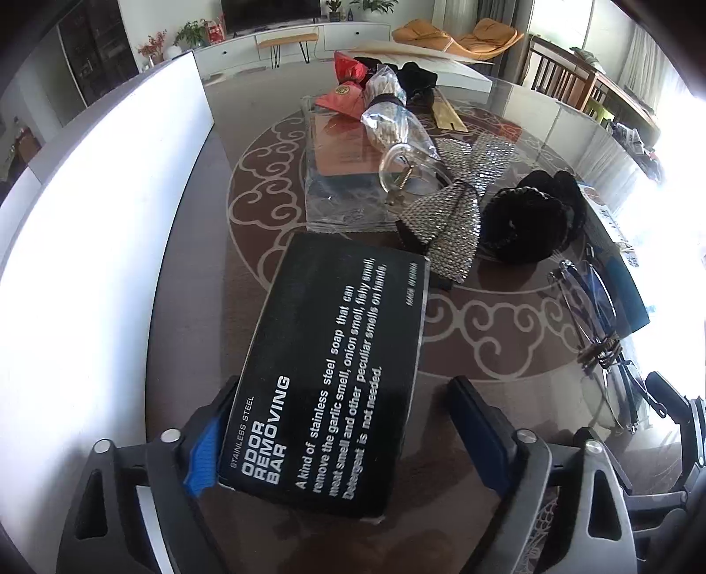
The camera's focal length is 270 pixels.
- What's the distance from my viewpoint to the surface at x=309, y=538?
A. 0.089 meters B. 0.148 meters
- A. 0.089 meters
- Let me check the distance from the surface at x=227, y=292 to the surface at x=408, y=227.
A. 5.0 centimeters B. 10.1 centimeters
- B. 10.1 centimeters
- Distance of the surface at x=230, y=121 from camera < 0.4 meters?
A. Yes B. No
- A. Yes
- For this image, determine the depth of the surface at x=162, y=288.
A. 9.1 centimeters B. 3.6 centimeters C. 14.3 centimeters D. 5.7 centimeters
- C. 14.3 centimeters
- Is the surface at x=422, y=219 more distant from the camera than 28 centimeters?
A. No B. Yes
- A. No
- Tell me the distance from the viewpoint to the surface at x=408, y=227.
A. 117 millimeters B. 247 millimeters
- A. 117 millimeters
